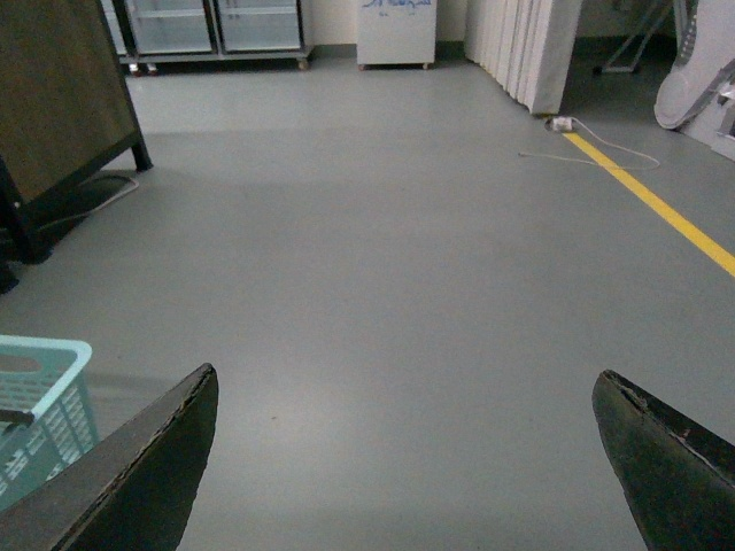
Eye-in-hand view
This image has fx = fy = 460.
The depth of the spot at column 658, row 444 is 7.9 cm.
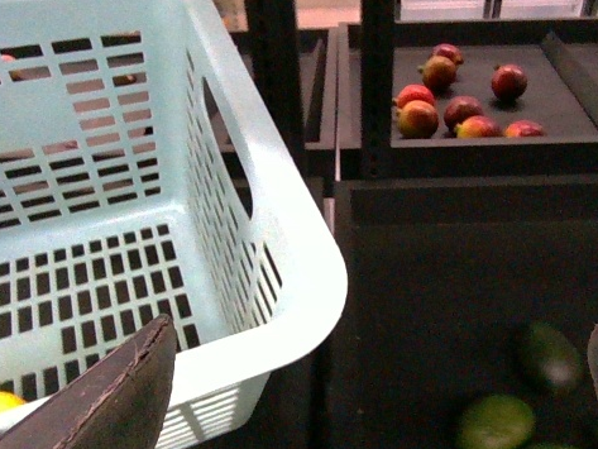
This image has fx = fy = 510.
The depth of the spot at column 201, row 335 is 38.1 cm.
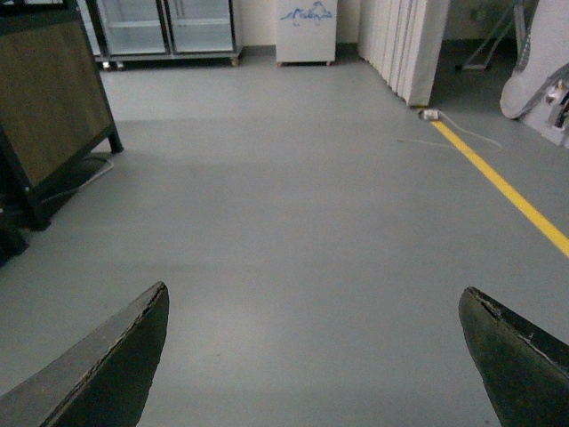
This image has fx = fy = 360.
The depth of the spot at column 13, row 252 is 103.8 cm.
